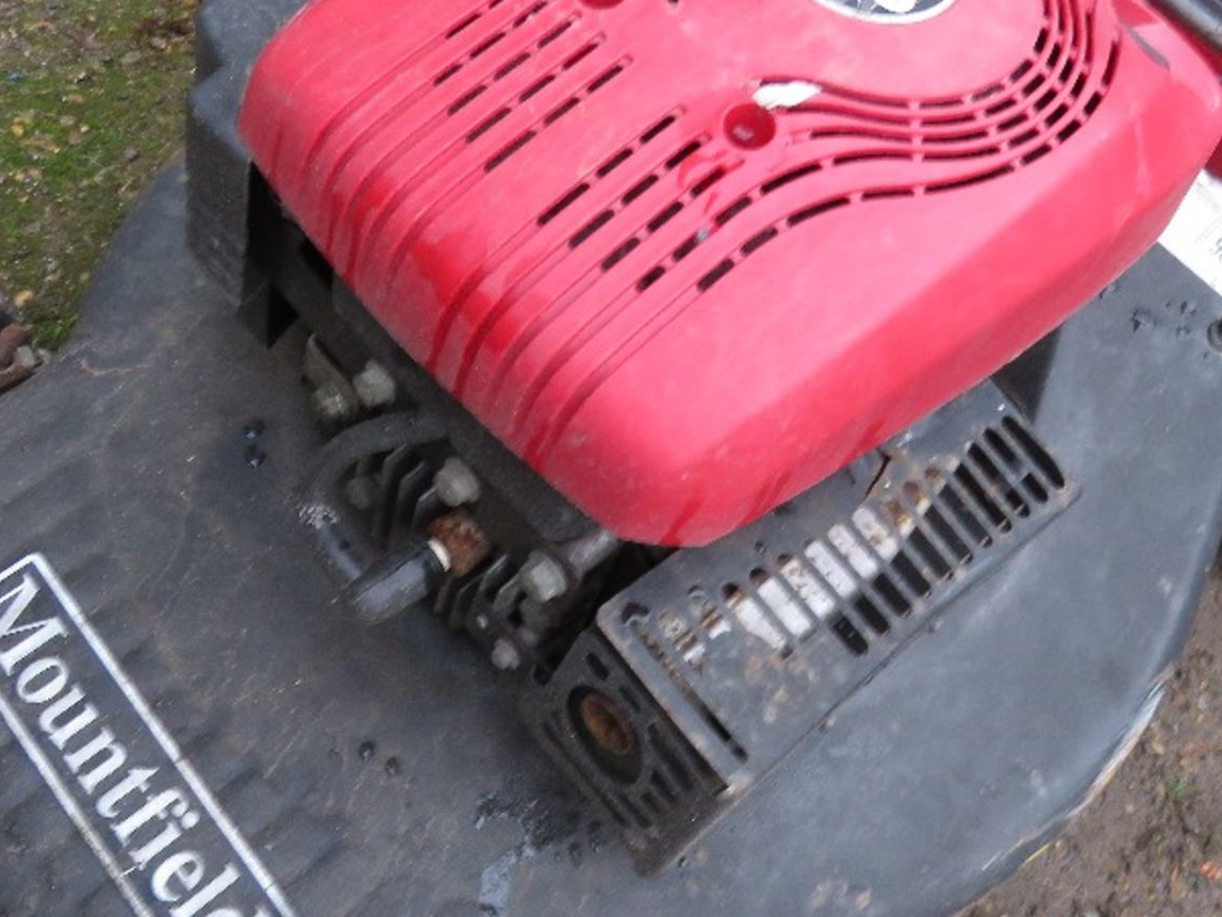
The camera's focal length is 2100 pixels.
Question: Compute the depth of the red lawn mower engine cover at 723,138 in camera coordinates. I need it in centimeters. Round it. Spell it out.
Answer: Sixty-one centimetres

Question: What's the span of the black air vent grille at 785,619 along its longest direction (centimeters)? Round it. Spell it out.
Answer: Nineteen centimetres

